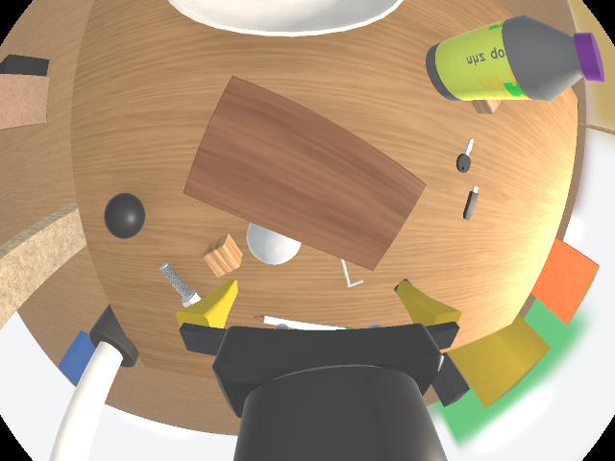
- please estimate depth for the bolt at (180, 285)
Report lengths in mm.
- 187 mm
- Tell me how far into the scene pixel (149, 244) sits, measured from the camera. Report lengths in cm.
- 18.0 cm
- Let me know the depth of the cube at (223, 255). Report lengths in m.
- 0.170 m
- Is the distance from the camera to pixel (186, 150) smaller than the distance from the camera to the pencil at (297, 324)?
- yes
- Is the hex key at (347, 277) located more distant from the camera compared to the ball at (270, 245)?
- yes
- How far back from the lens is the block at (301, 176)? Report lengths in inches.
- 4.1 in
